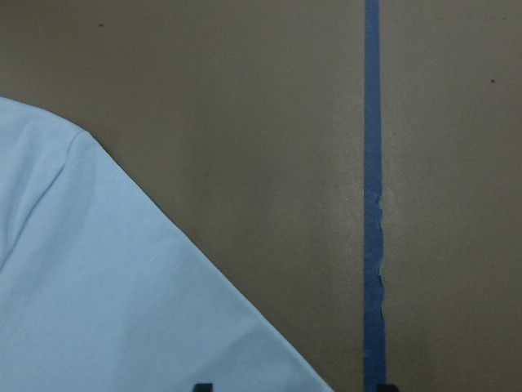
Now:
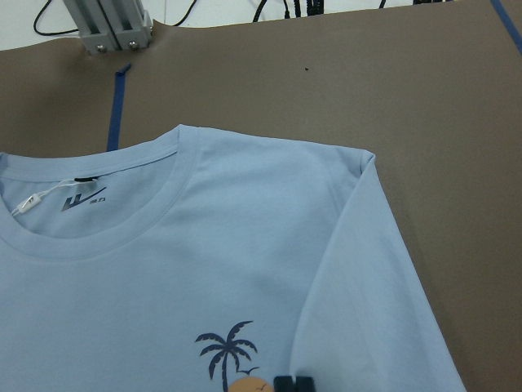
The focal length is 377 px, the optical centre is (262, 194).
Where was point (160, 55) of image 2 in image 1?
out of view
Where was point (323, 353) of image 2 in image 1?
out of view
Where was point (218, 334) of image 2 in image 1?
out of view
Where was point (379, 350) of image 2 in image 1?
out of view
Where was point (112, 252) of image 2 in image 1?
out of view
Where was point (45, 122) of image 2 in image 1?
out of view
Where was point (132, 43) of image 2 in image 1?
out of view
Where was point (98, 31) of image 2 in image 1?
out of view
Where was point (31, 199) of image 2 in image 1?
out of view
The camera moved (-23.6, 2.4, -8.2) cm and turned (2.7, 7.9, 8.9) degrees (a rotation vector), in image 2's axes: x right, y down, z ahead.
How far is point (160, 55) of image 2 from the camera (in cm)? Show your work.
Same point in image 1: out of view, so can't triangulate
Depth by eye ≈ 39.3 cm
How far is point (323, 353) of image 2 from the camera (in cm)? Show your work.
Same point in image 1: out of view, so can't triangulate
Depth by eye ≈ 21.1 cm
